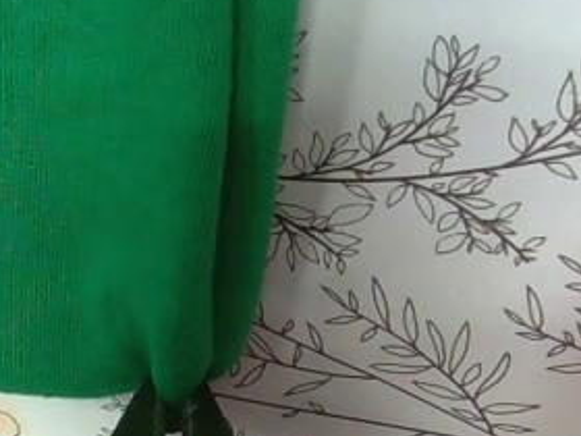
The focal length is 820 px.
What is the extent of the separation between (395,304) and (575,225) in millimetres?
29

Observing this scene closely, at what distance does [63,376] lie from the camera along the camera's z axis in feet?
0.480

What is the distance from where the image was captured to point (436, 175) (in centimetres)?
12.3

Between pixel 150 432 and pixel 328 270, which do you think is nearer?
pixel 150 432

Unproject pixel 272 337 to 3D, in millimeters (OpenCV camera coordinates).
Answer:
(-3, 21, 140)

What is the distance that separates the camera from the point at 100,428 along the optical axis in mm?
156

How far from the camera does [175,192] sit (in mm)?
123

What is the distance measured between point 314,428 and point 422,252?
0.040m

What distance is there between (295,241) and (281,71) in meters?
0.028

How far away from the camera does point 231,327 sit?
0.135 m

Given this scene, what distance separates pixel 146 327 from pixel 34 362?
0.029 meters

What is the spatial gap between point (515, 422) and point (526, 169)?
4.4 cm

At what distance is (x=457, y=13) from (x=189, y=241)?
0.049 meters

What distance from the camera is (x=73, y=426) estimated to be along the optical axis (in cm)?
15.7

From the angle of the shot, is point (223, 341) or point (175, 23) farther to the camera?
point (223, 341)

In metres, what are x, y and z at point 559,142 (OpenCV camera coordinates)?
(0.036, -0.010, 0.118)

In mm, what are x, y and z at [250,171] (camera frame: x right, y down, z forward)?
(-6, -7, 125)

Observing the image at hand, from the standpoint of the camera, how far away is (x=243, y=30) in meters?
0.116

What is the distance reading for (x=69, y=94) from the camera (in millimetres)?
122

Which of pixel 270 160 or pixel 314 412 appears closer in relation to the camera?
pixel 270 160

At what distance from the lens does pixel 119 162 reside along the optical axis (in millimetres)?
124
